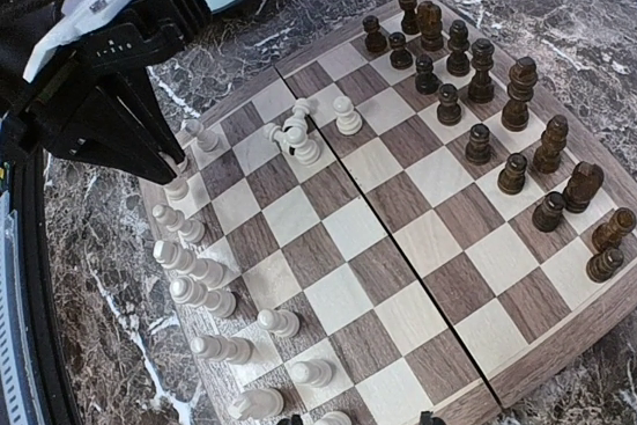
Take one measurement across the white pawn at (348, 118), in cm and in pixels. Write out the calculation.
Physical size ≈ 2.5 cm
Edge pixels: (344, 96), (351, 134)
Size in the image = √((351 − 344)² + (134 − 96)²) = 39 px
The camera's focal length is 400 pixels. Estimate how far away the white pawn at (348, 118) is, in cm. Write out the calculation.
Distance = focal length × physical size ÷ size in the image = 400 × 2.5 ÷ 39 = 25.6 cm
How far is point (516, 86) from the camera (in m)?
0.193
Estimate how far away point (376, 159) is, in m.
0.241
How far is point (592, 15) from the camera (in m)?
0.276
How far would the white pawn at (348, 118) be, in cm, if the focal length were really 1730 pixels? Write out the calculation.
Distance = focal length × physical size ÷ size in the image = 1730 × 2.5 ÷ 39 = 110.9 cm
